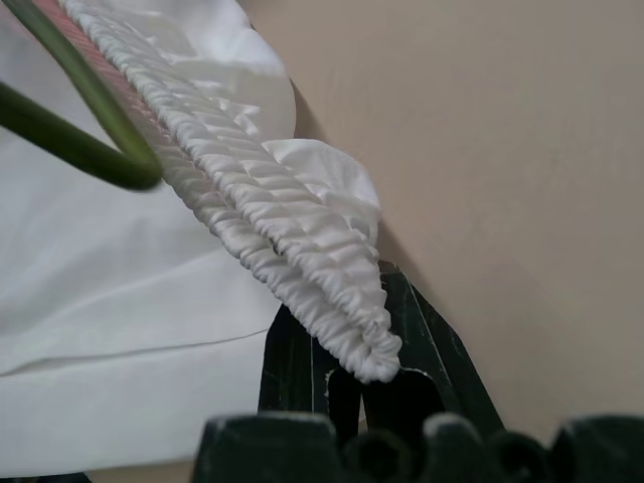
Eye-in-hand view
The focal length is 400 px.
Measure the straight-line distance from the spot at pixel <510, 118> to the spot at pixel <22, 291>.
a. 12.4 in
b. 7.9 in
b
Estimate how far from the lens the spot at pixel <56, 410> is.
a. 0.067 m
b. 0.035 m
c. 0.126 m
c
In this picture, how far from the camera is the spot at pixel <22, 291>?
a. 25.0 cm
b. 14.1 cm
b
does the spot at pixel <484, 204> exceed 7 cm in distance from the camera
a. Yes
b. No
a
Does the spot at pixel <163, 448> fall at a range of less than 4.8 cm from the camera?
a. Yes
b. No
b
